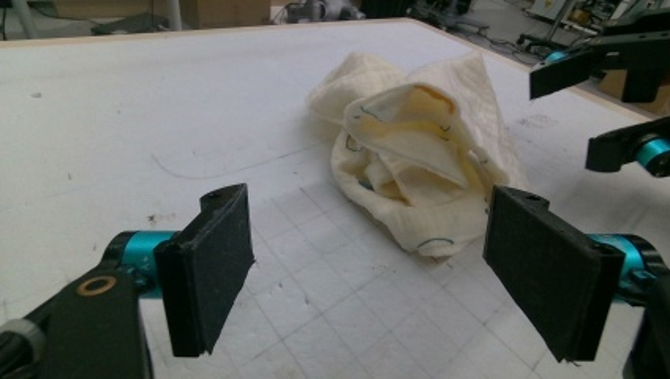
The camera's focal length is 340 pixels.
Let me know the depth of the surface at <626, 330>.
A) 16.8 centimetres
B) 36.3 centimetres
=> A)
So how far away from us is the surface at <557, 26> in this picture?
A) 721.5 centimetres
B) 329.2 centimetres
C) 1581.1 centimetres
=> B)
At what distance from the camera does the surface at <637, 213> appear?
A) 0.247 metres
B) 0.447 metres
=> A)
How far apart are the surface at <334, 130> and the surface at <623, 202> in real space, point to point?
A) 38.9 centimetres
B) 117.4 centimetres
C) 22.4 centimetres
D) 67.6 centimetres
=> C)
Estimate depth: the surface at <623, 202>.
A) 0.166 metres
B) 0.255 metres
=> B)
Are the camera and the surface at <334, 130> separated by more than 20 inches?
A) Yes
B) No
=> B)
